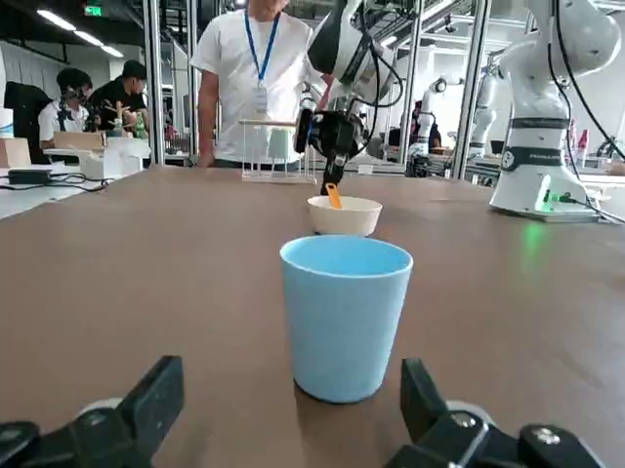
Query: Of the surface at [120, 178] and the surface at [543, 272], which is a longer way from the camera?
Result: surface at [120, 178]
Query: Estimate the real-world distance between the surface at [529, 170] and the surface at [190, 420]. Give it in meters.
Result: 0.833
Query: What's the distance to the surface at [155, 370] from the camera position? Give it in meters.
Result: 0.125
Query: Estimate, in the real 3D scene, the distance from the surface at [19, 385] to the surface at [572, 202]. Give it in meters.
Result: 0.948
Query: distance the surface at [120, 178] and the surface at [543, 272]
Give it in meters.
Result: 1.056
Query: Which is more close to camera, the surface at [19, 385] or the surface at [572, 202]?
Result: surface at [19, 385]
